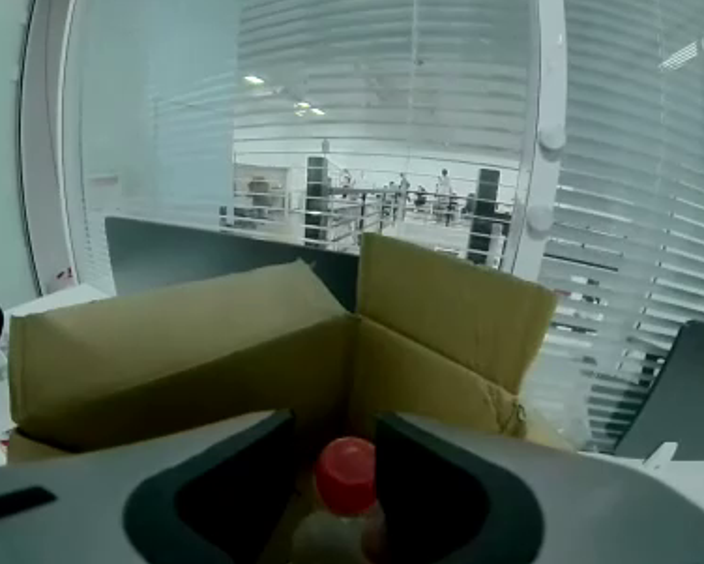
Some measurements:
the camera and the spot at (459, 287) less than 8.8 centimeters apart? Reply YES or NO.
NO
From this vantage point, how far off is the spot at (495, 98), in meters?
0.305 meters
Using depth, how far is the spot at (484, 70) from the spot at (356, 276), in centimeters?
32.1 centimeters
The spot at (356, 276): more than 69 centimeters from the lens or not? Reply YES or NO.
NO
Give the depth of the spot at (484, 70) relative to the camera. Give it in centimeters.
29.6 centimeters
